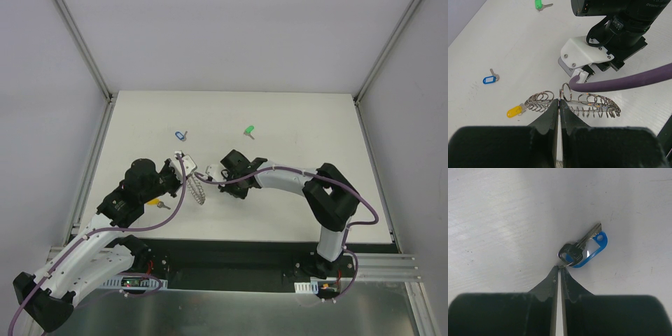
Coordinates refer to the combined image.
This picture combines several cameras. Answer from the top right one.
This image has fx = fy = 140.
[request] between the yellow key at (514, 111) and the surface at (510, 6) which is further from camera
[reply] The surface at (510, 6).
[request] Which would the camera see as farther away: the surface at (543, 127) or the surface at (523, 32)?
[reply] The surface at (523, 32).
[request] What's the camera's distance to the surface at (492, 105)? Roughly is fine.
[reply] Approximately 40 cm.
